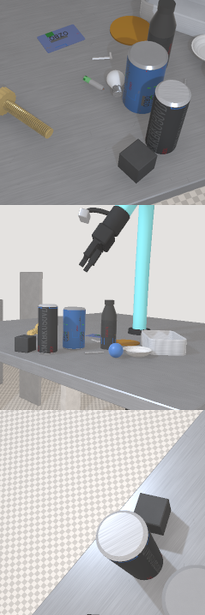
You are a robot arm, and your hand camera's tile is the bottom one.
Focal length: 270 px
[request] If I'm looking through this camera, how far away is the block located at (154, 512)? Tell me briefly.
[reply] About 358 mm.
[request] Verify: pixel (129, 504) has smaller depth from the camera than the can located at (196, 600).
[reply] No.
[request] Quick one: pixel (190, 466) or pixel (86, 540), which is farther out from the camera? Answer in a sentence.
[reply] That would be pixel (86, 540).
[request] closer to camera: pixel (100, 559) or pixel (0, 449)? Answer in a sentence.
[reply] It's pixel (100, 559).
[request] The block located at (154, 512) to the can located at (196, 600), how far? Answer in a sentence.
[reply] I'd say 157 mm.
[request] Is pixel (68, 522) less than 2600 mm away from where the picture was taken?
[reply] Yes.
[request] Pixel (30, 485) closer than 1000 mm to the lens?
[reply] No.
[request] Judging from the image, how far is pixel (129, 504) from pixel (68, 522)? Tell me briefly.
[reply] Around 1146 mm, point to point.
